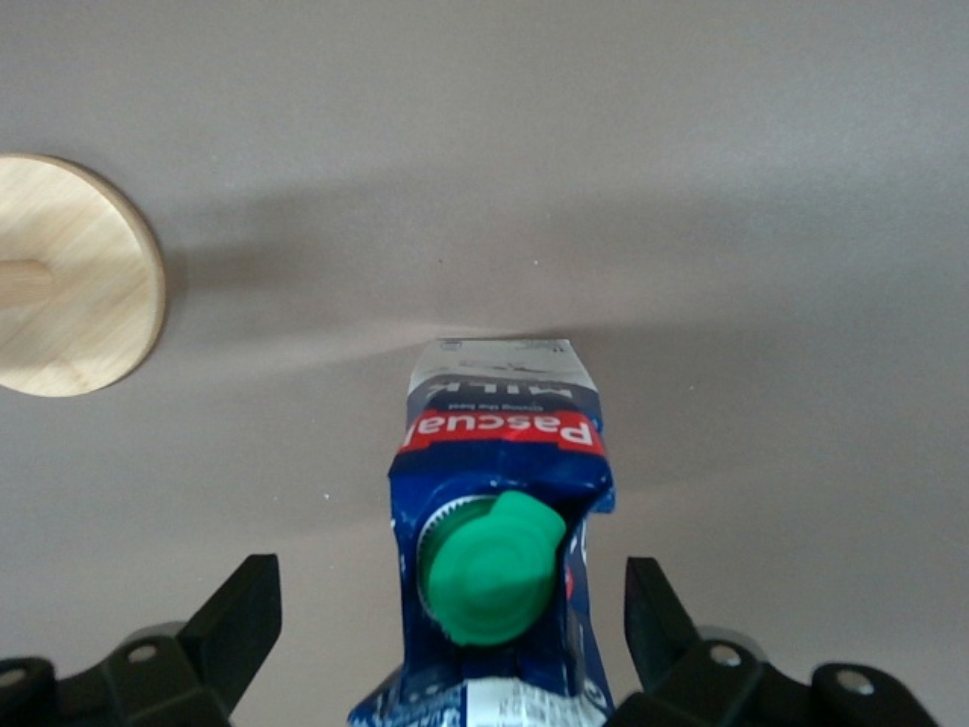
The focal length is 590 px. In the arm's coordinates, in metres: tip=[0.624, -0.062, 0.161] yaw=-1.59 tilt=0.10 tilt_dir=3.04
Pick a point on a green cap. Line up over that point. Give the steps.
Green cap: at (489, 564)
Where the gripper would land: (452, 591)
Gap right in the image ≈ 0.011 m
Gap up in the image ≈ 0.023 m
Image right, in the arm's axes = (cos(yaw), sin(yaw)) = (cos(-1.59), sin(-1.59)) = (-0.019, -1.000)
Image up, in the arm's axes = (-sin(yaw), cos(yaw)) = (1.000, -0.019)
Move = gap right · image right + gap up · image up = 0.011 · (-0.019, -1.000) + 0.023 · (1.000, -0.019) = (0.023, -0.011) m
Goal = tip + move = (0.624, -0.062) + (0.023, -0.011) = (0.647, -0.073) m
Distance to move = √(0.023² + (-0.011)²) = 0.025 m
Already lined up (within 0.02 m)? 0.025 ≥ 0.02, so no
